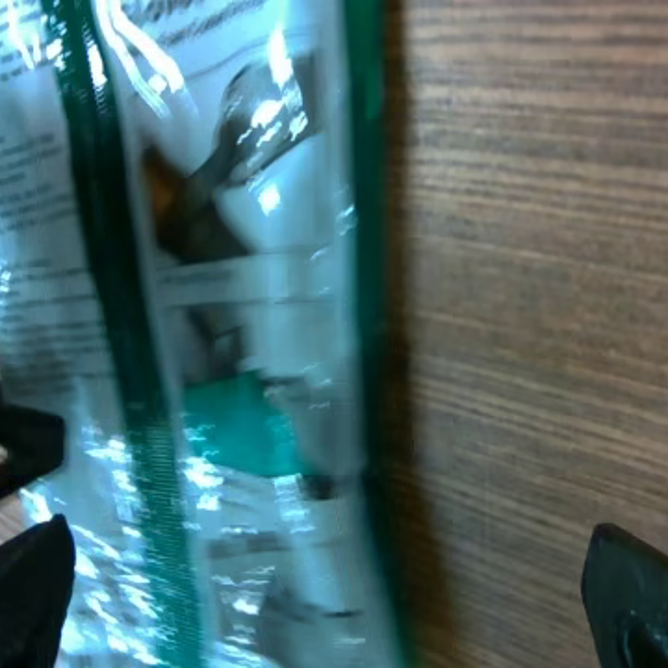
By how much, and which way, is the packet at column 154, row 121 off to the side of the gripper in centimetres? Number only. Use signs: + is right.
Answer:
-3.8
As viewed from the wrist camera, by how much is the packet at column 154, row 121 above or below the gripper's line in centimetres? Number only. Positive means up.
Answer:
5.8
Along the gripper's axis, how far is the packet at column 154, row 121 ahead of the jaws in centimetres? Number only.
Answer:
6.7
